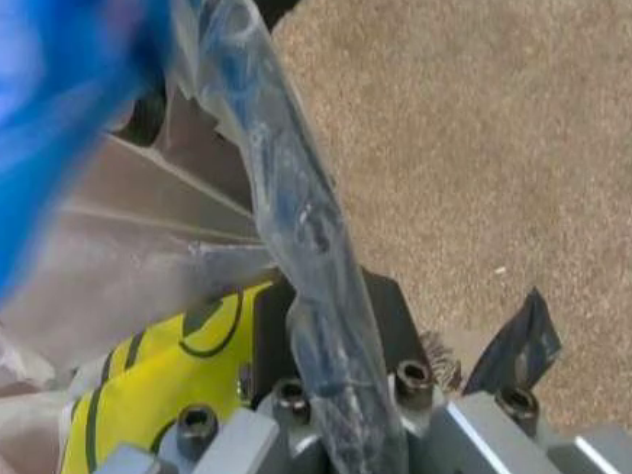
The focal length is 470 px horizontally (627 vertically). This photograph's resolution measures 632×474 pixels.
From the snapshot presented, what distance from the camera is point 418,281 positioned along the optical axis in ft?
1.351

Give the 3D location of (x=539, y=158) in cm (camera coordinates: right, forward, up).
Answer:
(17.9, 40.3, 4.7)

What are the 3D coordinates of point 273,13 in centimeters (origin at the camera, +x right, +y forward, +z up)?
(-4.6, 50.0, 17.5)

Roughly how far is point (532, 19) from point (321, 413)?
419 millimetres

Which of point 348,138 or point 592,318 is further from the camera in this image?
point 348,138

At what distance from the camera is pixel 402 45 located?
1.515 feet

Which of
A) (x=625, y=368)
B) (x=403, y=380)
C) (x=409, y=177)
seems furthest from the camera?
(x=409, y=177)

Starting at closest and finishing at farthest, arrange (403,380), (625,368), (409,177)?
(403,380) → (625,368) → (409,177)

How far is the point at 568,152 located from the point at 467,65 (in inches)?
3.97

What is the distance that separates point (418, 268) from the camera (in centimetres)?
41.4

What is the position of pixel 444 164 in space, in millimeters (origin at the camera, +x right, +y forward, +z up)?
(110, 427, 47)

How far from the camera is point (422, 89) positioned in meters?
0.447

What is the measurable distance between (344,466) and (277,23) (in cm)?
47.2

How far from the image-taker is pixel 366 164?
0.450 metres

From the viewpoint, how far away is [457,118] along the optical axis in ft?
1.417

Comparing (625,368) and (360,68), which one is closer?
(625,368)

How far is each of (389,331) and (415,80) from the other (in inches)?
14.55

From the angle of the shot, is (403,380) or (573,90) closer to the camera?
(403,380)

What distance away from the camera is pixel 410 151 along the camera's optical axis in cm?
43.9

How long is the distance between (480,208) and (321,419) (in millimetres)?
350

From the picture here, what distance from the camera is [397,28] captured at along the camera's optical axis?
46.7cm

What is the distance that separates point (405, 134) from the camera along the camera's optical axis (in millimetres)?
444

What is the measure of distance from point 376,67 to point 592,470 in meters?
0.418
